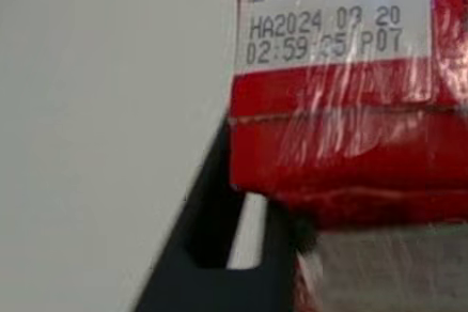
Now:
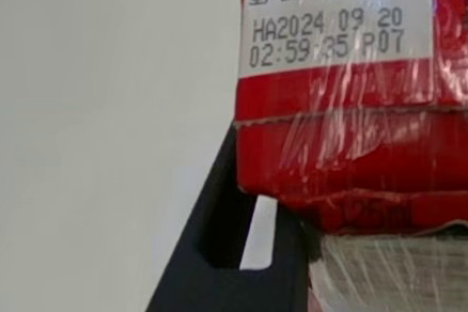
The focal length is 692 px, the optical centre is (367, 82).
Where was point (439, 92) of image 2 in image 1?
moved
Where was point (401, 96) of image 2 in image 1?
moved
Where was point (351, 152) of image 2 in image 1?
moved
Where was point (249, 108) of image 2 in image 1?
on the gripper
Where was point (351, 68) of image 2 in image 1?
moved
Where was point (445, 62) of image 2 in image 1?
moved
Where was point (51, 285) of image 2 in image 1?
out of view
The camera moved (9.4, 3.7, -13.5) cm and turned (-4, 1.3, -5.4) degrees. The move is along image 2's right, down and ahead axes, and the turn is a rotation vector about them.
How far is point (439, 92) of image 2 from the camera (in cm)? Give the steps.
Same point in image 1: it moved, so can't triangulate
Depth by eye ≈ 7.3 cm
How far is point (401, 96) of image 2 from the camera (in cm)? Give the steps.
Same point in image 1: it moved, so can't triangulate
Depth by eye ≈ 7.4 cm
